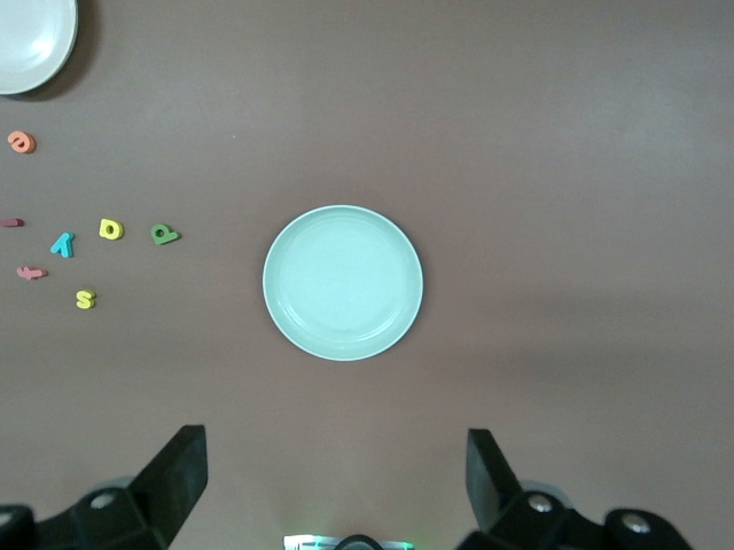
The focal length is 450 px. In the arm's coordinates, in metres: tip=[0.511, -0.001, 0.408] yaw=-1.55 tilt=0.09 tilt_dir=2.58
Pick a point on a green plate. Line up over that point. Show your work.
Green plate: at (343, 283)
Where the gripper would land: (373, 263)
Error right in the image ≈ -0.040 m
Error up in the image ≈ -0.026 m
Image right, in the arm's axes = (cos(yaw), sin(yaw)) = (cos(-1.55), sin(-1.55)) = (0.021, -1.000)
Image up, in the arm's axes = (-sin(yaw), cos(yaw)) = (1.000, 0.021)
Move = error right × image right + error up × image up = -0.040 × (0.021, -1.000) + (-0.026) × (1.000, 0.021) = (-0.027, 0.039) m
New position = tip + move = (0.511, -0.001) + (-0.027, 0.039) = (0.484, 0.038) m
Length of the move = √((-0.027)² + 0.039²) = 0.047 m
Lined up before the move (within 0.02 m)? 0.047 ≥ 0.02, so no
